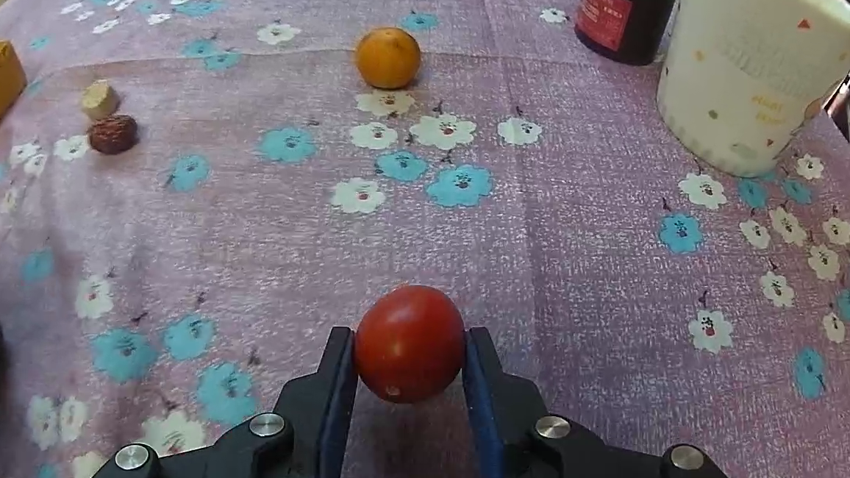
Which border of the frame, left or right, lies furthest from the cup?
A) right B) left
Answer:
B
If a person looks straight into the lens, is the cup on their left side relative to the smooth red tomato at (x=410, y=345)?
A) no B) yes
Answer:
B
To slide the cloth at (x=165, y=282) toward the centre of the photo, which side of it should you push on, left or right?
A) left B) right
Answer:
A
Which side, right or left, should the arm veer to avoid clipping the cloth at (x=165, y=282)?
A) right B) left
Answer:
A
